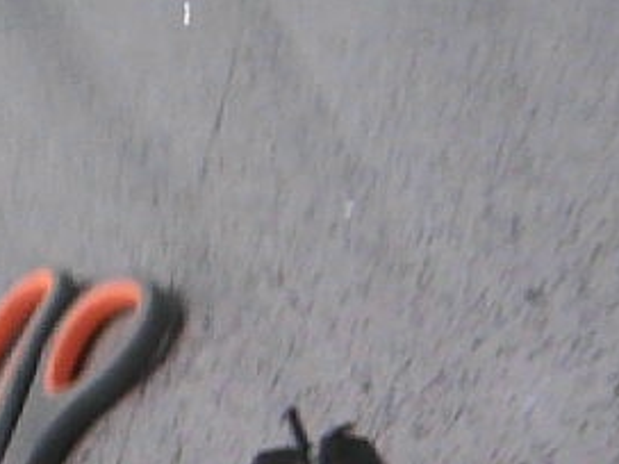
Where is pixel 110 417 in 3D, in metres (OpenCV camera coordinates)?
(-0.059, 0.055, 0.332)

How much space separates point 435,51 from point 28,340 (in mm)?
170

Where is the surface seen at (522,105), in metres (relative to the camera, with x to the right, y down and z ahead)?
(0.066, -0.039, 0.347)

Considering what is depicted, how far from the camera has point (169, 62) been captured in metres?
0.487

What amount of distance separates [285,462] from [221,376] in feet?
0.712

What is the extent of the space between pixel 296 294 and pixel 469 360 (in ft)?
0.224

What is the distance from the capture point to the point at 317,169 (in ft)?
1.231

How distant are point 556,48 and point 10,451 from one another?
21.0cm

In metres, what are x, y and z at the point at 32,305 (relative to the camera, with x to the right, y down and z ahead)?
(-0.094, 0.025, 0.380)

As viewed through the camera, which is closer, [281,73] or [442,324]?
[442,324]

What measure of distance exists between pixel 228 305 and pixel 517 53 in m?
0.127

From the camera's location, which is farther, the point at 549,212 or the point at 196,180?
the point at 196,180

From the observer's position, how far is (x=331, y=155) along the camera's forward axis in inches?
14.82

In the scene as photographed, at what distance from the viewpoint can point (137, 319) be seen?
1.113 feet

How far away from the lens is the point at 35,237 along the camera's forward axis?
43.0 cm

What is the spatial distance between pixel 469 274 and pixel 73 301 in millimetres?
141

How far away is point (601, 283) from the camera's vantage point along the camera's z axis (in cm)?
27.9

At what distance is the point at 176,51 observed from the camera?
0.492 meters

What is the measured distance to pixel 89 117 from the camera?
485mm

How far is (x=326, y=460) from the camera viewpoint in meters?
0.108
